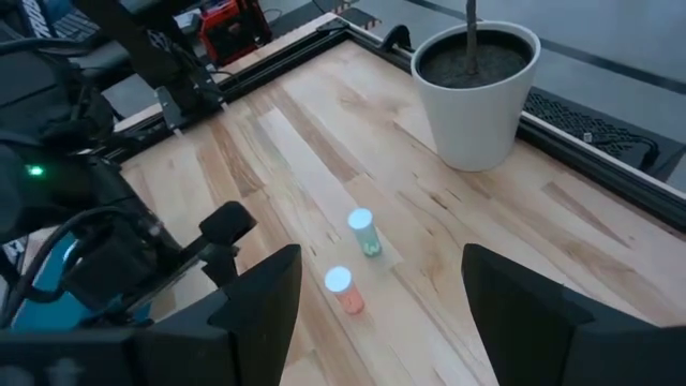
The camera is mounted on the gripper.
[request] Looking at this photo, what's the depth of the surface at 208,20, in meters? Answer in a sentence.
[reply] The depth of the surface at 208,20 is 2.907 m.
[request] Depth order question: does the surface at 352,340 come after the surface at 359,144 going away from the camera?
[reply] nope
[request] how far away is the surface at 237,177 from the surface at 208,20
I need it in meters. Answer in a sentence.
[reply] The Euclidean distance from the surface at 208,20 to the surface at 237,177 measures 2.916 m.
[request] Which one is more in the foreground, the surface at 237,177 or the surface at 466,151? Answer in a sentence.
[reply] In the comparison between the surface at 237,177 and the surface at 466,151, the closer to the camera is the surface at 466,151.
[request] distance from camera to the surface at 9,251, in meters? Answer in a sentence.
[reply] The surface at 9,251 lies at roughly 0.593 m from the camera.
